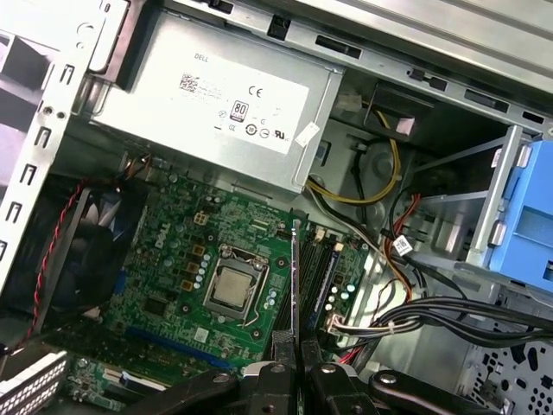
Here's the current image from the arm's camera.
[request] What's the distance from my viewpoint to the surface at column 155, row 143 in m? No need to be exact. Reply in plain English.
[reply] Estimated at 0.22 meters.
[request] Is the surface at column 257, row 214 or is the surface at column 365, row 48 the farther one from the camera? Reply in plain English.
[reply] I think the surface at column 257, row 214.
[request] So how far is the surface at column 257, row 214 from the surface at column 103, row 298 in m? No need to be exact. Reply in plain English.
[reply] Best guess: 0.16 meters.
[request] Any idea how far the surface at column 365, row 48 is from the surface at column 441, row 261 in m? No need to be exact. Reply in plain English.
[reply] It's about 0.14 meters.
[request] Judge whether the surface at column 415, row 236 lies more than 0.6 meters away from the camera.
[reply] no
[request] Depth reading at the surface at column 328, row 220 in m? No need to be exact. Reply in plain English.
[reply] Estimated at 0.35 meters.
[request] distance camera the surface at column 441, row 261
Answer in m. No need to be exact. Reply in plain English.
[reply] Looks like 0.23 meters.
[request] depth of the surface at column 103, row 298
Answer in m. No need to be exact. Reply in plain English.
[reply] Approximately 0.27 meters.
